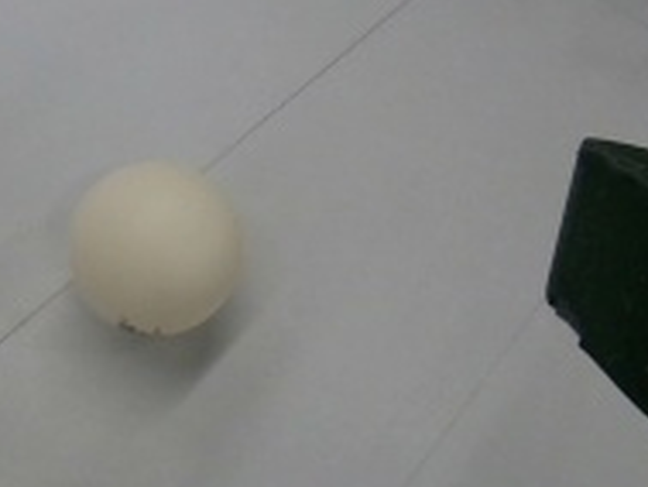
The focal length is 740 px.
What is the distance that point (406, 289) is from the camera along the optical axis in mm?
204

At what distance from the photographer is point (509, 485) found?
185 millimetres

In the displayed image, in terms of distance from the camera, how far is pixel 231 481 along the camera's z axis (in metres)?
0.165

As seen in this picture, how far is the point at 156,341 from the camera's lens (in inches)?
6.93

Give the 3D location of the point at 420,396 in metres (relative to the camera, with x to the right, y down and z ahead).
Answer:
(0.023, 0.037, 0.189)

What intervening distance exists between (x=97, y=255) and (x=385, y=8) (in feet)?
0.491

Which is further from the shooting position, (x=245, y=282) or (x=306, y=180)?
(x=306, y=180)

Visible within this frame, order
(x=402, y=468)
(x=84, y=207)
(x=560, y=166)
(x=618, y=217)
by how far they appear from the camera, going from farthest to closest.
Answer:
(x=560, y=166) → (x=402, y=468) → (x=84, y=207) → (x=618, y=217)

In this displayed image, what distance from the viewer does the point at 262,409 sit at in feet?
0.576

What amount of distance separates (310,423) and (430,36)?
142mm

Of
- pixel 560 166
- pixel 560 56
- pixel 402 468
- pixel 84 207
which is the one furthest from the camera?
pixel 560 56

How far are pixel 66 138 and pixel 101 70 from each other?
28mm

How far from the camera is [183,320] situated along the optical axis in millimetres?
161

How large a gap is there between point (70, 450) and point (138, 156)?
83 mm

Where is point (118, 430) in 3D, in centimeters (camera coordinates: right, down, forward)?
(-4.6, 4.2, 16.3)

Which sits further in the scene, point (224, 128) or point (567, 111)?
point (567, 111)

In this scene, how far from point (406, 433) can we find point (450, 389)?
18mm

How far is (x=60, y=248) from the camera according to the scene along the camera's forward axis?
0.592ft

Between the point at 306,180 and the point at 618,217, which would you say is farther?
the point at 306,180

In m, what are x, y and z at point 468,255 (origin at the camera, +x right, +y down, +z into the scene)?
(0.038, 0.003, 0.215)

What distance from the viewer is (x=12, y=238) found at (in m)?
0.178

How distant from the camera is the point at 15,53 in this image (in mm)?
207
